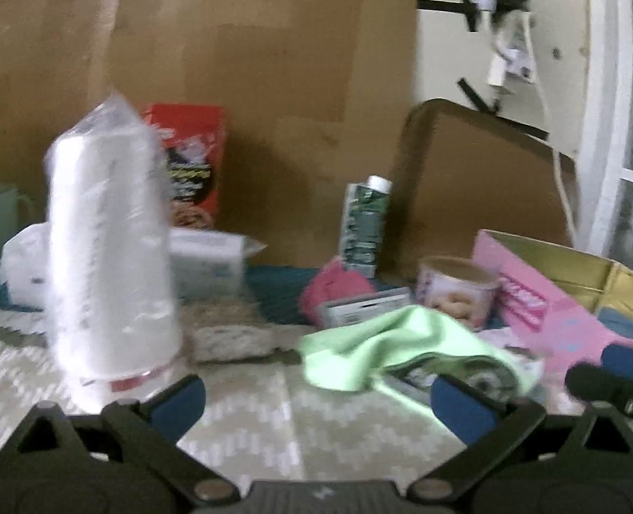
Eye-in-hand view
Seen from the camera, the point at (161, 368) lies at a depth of 7.4 inches.
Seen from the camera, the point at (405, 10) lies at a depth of 17.3 inches.
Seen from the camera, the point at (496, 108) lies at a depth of 20.6 inches.
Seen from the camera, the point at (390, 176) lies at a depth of 20.4 inches.
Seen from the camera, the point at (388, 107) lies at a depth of 18.9 inches.
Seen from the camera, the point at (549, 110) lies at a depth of 21.7 inches.
